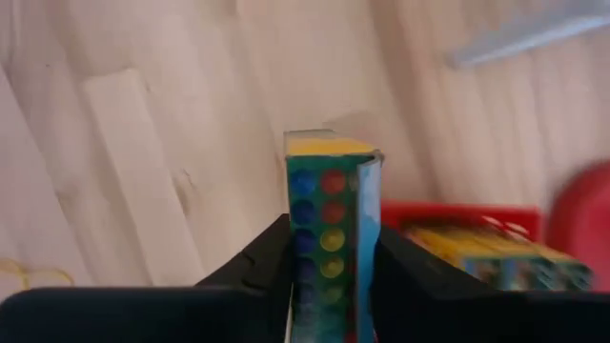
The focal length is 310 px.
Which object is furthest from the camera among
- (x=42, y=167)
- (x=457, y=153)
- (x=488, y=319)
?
(x=457, y=153)

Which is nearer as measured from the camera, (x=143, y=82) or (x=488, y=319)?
(x=488, y=319)

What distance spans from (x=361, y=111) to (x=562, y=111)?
0.202 m

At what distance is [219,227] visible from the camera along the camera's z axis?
0.269m

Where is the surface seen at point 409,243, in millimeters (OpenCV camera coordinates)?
(28, 18, 82)

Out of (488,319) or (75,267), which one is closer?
(488,319)

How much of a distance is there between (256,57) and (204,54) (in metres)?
0.043

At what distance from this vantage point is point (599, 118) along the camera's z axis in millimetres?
303

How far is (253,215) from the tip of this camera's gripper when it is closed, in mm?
172

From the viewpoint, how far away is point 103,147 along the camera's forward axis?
0.821ft

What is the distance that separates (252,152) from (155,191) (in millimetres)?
86

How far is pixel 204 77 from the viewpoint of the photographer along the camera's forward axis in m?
0.254

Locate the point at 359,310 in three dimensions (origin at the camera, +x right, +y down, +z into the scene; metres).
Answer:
(0.016, 0.038, 0.086)

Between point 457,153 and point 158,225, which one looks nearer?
point 158,225

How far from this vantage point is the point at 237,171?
26.6 cm

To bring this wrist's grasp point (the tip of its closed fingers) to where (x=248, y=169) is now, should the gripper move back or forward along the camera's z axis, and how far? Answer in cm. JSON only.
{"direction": "forward", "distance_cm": 15.7}

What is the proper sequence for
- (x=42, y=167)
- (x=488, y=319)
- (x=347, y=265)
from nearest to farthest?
(x=488, y=319), (x=347, y=265), (x=42, y=167)

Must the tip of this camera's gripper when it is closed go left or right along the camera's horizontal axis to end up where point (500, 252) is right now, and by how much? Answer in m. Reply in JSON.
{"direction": "right", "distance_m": 0.117}

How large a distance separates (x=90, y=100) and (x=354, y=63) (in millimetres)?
219

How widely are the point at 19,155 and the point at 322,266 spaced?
282 millimetres

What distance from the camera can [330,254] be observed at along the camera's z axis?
0.277 feet

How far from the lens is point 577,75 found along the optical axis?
0.295m

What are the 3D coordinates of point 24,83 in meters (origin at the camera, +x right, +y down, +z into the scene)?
(-0.216, -0.070, 0.238)

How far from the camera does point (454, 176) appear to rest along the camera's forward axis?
0.291 meters

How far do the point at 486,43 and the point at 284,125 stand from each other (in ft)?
0.656

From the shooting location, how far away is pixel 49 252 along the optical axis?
9.98 inches

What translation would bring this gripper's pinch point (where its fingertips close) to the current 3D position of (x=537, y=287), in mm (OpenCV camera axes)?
(138, 54, 85)
